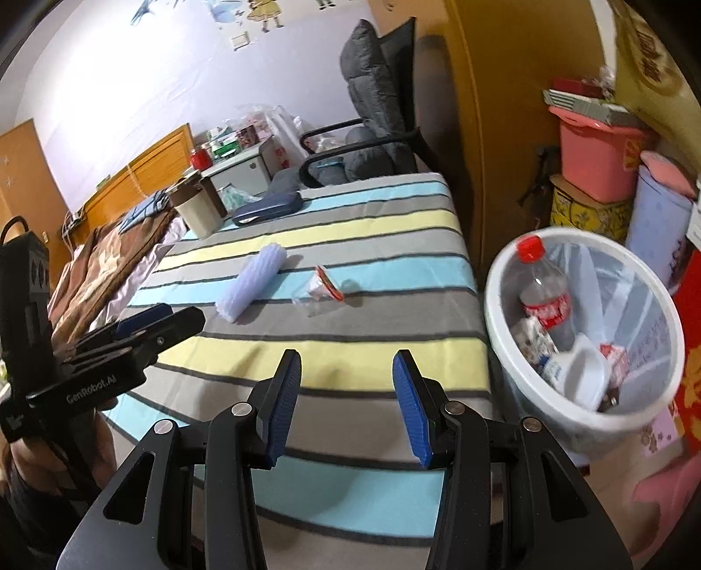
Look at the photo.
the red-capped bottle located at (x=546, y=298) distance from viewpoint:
21.5 centimeters
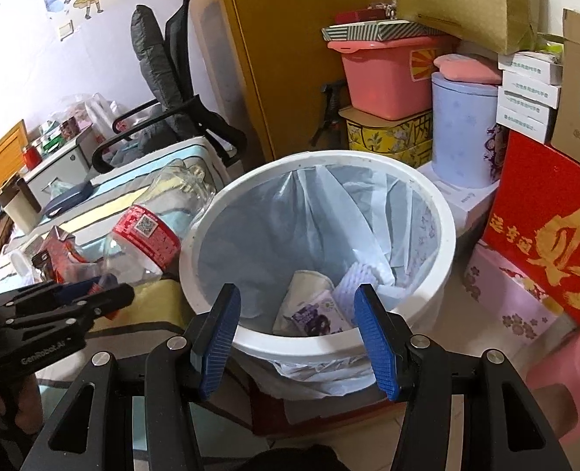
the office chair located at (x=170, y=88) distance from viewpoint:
51.5 centimeters
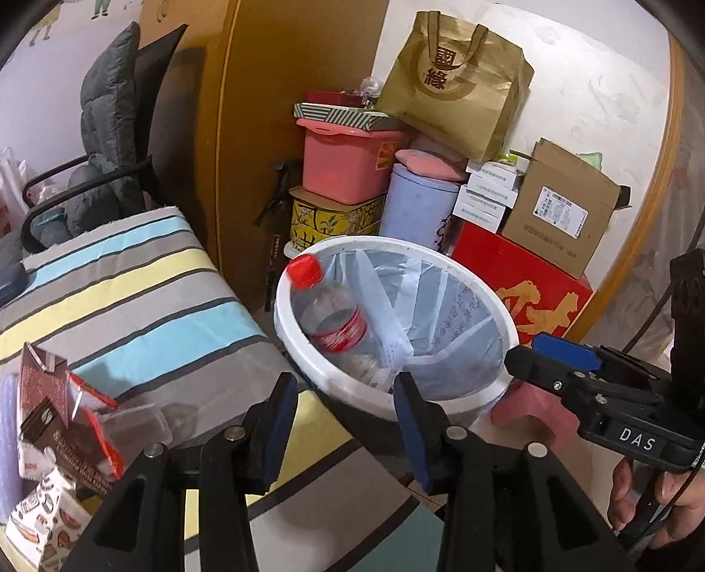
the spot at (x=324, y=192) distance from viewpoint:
71.1 centimeters
